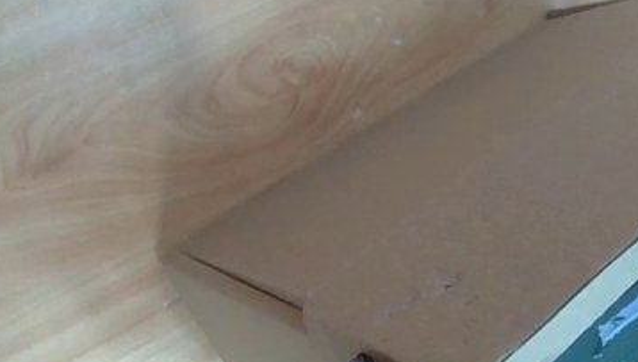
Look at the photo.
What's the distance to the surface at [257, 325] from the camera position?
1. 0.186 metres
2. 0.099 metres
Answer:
1.
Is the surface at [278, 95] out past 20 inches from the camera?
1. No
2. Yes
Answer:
1.
